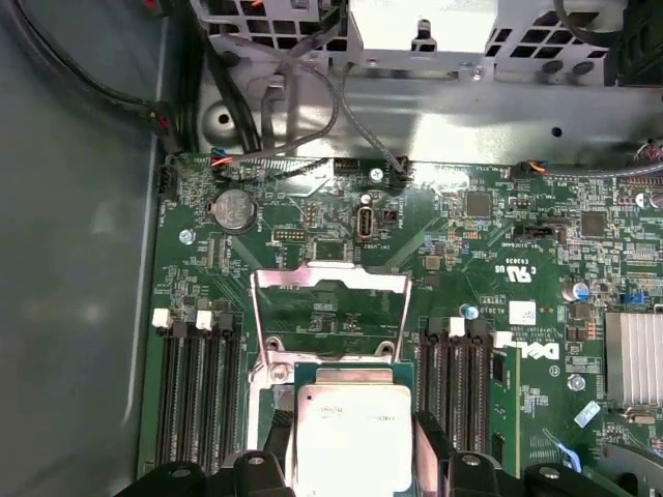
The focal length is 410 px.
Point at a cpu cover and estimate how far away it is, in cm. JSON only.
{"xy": [329, 278], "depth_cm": 15.4}
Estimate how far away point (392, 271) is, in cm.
20.5
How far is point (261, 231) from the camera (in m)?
0.207
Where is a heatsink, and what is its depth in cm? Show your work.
Pixel: (634, 357)
Edge pixels: (633, 313), (633, 404)
Size in pixels = 404 - 313 = 91 px
Real size ≈ 4.2 cm
Distance from the camera = focal length * real size / size in pixels = 410 * 4.2 / 91 = 18.9 cm
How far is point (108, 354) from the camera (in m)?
0.173
